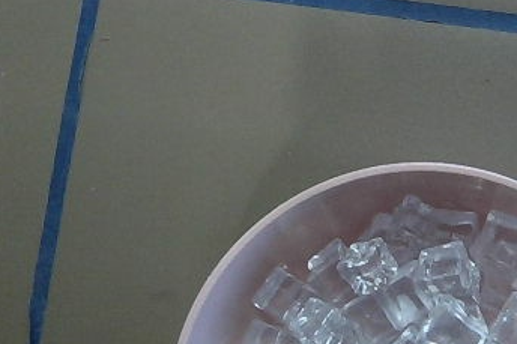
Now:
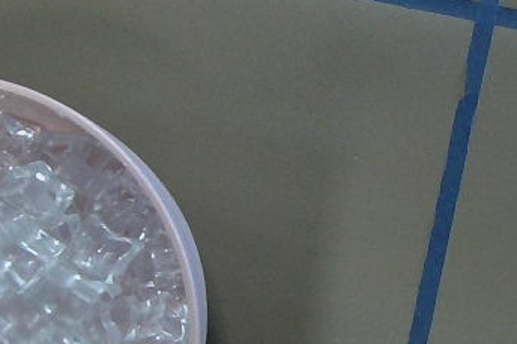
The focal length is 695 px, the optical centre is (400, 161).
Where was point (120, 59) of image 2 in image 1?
[472, 134]
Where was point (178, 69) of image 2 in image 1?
out of view
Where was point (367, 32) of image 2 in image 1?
out of view
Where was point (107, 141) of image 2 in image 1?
out of view
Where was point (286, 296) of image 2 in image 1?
out of view
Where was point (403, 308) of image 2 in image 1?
out of view
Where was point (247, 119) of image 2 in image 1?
out of view
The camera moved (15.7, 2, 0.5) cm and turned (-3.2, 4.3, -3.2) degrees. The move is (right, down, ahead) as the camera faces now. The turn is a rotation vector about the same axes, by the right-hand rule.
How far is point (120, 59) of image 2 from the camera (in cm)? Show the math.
Match in image 1: (472, 134)
Lens distortion: small
With the camera's turn undone = (472, 134) rotated by (3.2, -4.3, 3.2) degrees = (422, 98)
Parallax in x = 422 − 120 = 302 px
Pixels from centre = 422 − 400 = 22 px
Depth = (focal length × move right − pixels from centre × move ahead) ÷ parallax = (695 × 15.7 − 22 × 0.5) ÷ 302 = (10911.5 − 11) ÷ 302 = 10900.5 ÷ 302 = 36.1 cm
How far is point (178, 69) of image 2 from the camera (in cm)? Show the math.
Match in image 1: out of view, so can't triangulate
Depth by eye ≈ 36.0 cm
